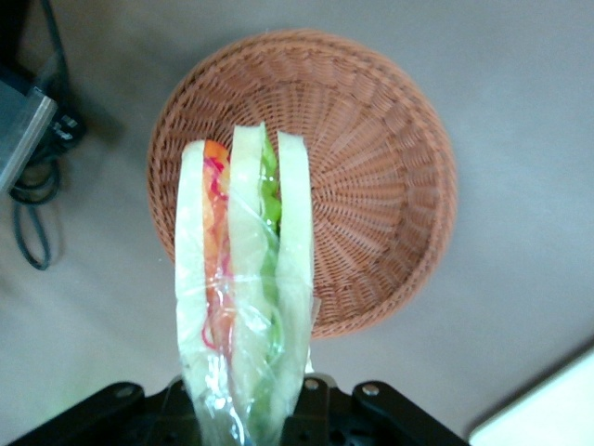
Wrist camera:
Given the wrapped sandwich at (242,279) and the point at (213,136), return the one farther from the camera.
the point at (213,136)
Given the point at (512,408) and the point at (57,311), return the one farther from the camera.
the point at (57,311)
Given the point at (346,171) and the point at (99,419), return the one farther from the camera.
the point at (346,171)
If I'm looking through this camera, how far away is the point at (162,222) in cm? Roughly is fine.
about 37 cm
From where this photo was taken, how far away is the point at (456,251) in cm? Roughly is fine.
about 38 cm
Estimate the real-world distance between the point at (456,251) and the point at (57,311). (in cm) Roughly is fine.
about 54 cm
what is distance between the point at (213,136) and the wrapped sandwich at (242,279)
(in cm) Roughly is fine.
about 29 cm
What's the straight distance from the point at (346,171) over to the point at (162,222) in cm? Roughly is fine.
about 19 cm
